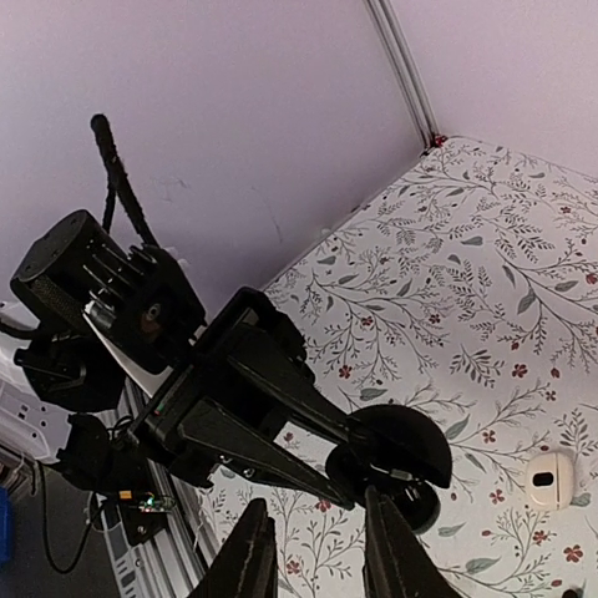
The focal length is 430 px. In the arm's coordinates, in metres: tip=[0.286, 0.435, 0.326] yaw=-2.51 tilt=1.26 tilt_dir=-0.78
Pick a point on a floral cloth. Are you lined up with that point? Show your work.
Floral cloth: pixel (508, 295)
Going straight down, the gripper lands at: (474, 583)
Error right in the image ≈ 0.110 m
Error up in the image ≈ 0.303 m
Image right, in the arm's axes = (cos(yaw), sin(yaw)) = (cos(-2.51), sin(-2.51)) = (-0.807, -0.590)
Image up, in the arm's axes = (-sin(yaw), cos(yaw)) = (0.590, -0.807)
Move = error right × image right + error up × image up = 0.110 × (-0.807, -0.590) + 0.303 × (0.590, -0.807) = (0.090, -0.309) m
Target = tip + move = (0.286, 0.435) + (0.090, -0.309) = (0.376, 0.126) m
Distance to move = √(0.090² + (-0.309)²) = 0.322 m
Lined up (within 0.02 m)? 0.322 ≥ 0.02, so no
